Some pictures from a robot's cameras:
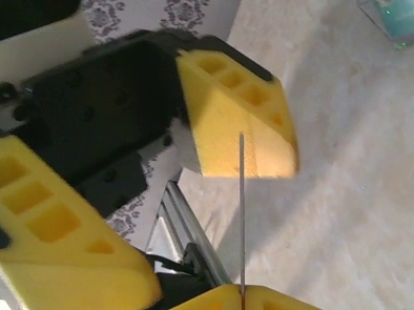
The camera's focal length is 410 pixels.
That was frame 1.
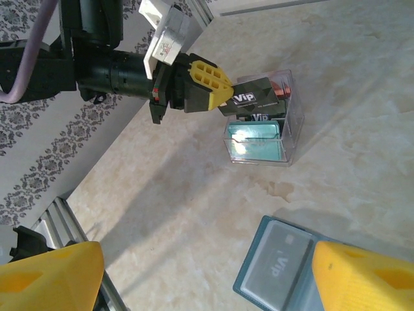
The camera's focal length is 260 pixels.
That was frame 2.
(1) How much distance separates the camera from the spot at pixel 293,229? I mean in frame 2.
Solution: Close to 31.3 centimetres.
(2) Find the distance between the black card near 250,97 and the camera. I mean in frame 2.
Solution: Approximately 33.6 centimetres.
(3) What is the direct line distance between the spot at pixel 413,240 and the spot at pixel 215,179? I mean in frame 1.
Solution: It comes to 35.9 centimetres.
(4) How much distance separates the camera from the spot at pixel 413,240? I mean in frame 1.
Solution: Its depth is about 25.9 centimetres.
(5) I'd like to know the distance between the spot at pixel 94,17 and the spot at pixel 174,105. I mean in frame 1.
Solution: Estimated: 57.2 centimetres.
